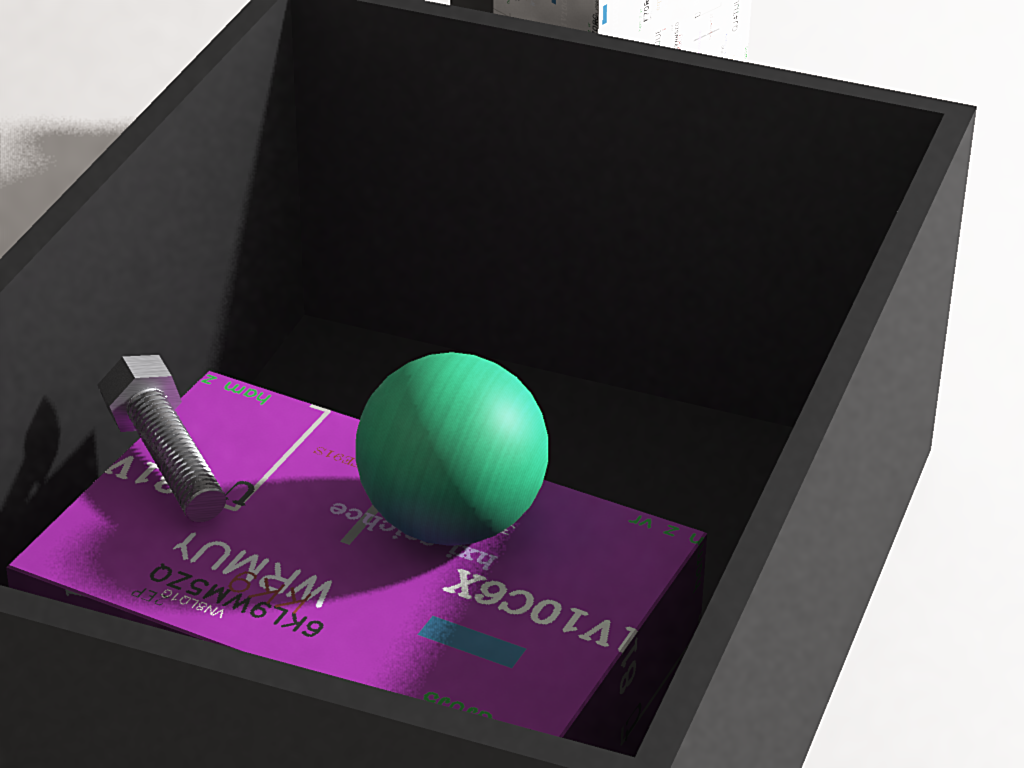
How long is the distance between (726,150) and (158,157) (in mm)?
230

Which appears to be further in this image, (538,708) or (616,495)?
(616,495)

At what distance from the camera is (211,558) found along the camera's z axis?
0.912 meters

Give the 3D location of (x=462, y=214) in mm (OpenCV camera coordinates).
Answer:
(-21, -73, 1132)

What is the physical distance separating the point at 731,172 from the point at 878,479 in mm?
153

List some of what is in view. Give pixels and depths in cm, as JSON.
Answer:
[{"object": "bolt", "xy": [162, 431], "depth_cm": 93.9}]

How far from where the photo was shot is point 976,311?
1210mm

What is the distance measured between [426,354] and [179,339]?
5.59 inches

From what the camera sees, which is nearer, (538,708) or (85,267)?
(538,708)

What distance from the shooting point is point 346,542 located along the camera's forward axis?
919mm

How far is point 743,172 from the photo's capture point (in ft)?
3.506

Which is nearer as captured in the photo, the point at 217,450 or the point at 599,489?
the point at 217,450

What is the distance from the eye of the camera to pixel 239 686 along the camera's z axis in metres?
0.761

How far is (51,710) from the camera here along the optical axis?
79.8 centimetres

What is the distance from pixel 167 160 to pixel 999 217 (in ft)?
1.474

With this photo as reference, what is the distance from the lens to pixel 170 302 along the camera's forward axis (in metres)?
1.053

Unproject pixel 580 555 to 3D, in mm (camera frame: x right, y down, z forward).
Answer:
(24, 60, 915)

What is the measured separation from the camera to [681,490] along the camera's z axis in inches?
43.19
